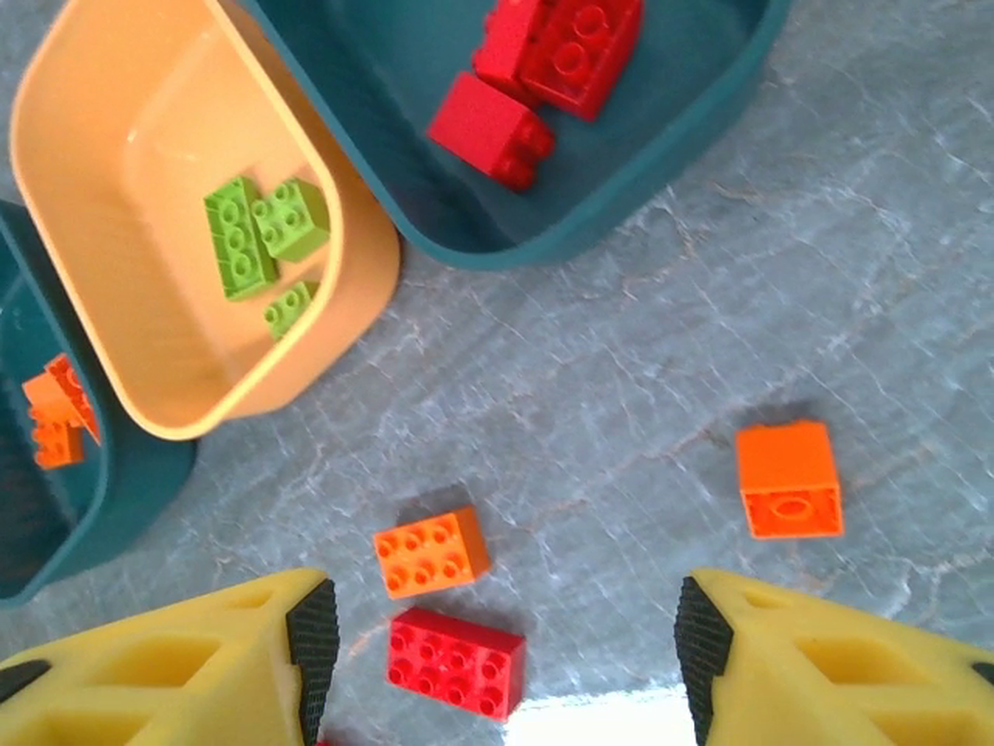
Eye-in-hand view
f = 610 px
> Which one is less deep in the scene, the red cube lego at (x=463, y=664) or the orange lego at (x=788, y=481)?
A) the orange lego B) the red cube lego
A) the orange lego
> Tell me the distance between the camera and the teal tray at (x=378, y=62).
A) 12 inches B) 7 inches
A) 12 inches
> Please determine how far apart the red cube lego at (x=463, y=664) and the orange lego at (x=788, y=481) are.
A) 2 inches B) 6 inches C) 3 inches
B) 6 inches
